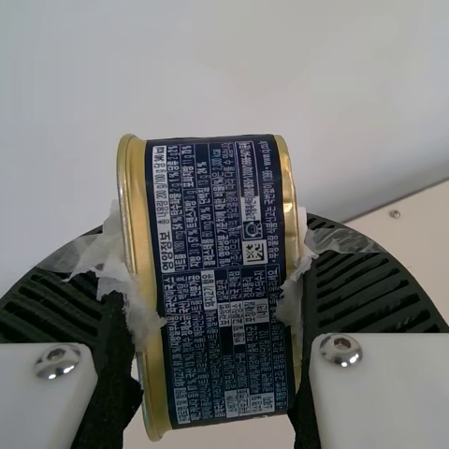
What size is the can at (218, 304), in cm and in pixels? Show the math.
Physical size ~ 8.2 cm
Endpoints: (200, 139), (232, 420)
Size in pixels = sqrt((232 - 200)**2 + (420 - 139)**2) = 283 px
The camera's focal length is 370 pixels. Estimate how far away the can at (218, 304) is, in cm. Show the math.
Depth = focal length * physical size / size in pixels = 370 * 8.2 / 283 = 10.7 cm
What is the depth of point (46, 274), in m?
0.094
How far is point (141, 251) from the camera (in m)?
0.098
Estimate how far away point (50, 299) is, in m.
0.088
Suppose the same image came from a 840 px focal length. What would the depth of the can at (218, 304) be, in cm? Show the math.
Depth = focal length * physical size / size in pixels = 840 * 8.2 / 283 = 24.3 cm
